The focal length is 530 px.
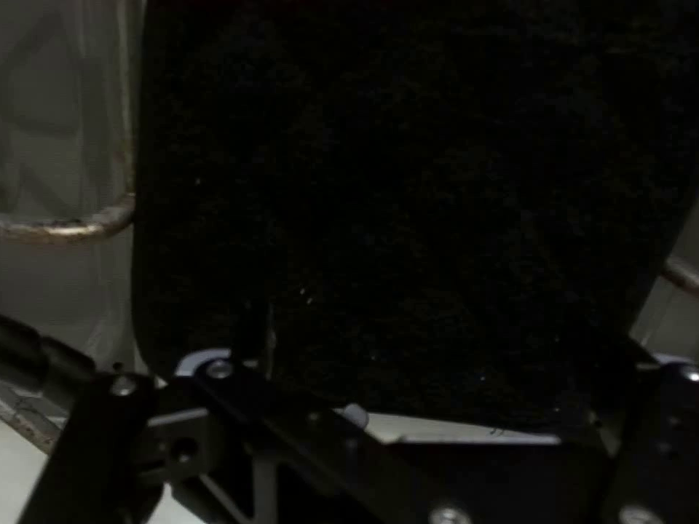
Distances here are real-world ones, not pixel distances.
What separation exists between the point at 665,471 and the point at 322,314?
0.382 ft

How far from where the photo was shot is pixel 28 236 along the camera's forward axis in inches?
5.73

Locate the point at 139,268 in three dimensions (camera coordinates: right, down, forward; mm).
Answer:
(-70, 2, 174)

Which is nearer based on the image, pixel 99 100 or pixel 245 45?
pixel 245 45

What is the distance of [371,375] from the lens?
194mm

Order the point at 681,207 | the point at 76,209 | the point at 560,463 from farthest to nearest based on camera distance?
the point at 76,209 > the point at 681,207 > the point at 560,463

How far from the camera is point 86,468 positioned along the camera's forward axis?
82mm

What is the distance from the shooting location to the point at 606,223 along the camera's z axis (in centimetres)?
17.2

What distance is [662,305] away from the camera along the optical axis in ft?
0.71

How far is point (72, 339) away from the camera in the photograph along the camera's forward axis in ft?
0.71

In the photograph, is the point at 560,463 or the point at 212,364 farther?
the point at 212,364

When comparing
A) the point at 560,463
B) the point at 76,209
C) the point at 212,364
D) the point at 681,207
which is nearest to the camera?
the point at 560,463

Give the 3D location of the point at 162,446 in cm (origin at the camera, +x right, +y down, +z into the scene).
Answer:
(-3.8, 3.8, 10.7)

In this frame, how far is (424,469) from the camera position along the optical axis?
0.08 meters

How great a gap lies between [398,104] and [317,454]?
10.7 cm

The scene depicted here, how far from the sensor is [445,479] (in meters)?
0.08

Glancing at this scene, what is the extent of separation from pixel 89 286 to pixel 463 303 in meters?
0.14

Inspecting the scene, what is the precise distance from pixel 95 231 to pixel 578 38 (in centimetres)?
14.7

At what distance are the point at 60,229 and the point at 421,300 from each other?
11.5 centimetres

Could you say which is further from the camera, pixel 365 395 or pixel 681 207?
pixel 365 395

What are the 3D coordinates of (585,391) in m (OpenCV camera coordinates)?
(0.085, 0.047, 0.199)

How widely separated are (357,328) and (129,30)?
11.9 cm

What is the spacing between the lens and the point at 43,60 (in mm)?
172
